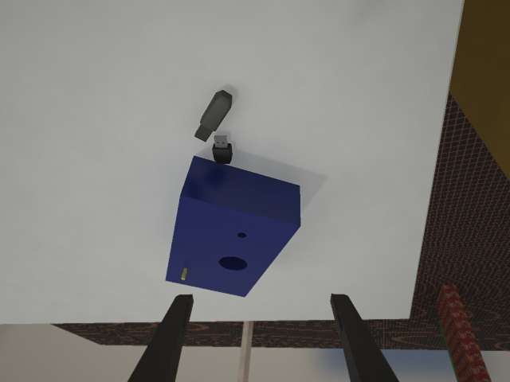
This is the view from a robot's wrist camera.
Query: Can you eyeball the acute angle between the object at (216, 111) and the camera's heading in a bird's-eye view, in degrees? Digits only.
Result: 28
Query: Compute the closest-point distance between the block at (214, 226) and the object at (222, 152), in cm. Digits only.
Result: 0.7
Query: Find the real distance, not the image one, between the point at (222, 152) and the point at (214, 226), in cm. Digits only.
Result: 7.8
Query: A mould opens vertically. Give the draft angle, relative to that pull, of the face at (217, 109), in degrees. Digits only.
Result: 90
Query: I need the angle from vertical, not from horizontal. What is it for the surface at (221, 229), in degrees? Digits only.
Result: 90
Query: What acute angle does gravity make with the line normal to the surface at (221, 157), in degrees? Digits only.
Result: 2
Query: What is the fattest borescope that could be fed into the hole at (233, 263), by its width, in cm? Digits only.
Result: 3.6
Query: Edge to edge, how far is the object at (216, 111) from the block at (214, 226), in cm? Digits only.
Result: 3.3
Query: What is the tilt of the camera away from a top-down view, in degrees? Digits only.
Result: 49
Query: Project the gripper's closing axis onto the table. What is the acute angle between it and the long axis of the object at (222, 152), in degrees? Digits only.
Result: 89
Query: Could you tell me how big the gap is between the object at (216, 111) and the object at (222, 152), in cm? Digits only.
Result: 0.4
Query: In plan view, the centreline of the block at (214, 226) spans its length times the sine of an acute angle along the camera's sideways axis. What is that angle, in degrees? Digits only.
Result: 13
